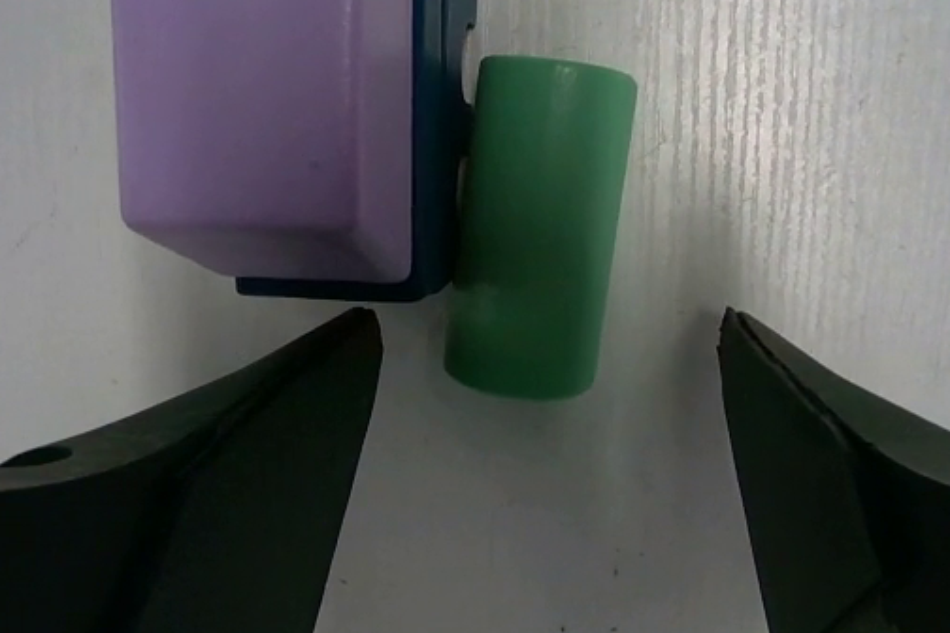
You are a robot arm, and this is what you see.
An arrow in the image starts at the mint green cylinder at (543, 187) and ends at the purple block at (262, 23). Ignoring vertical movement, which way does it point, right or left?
left
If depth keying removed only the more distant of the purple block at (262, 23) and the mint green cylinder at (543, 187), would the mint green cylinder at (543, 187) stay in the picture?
no
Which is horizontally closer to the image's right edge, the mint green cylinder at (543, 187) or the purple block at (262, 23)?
the mint green cylinder
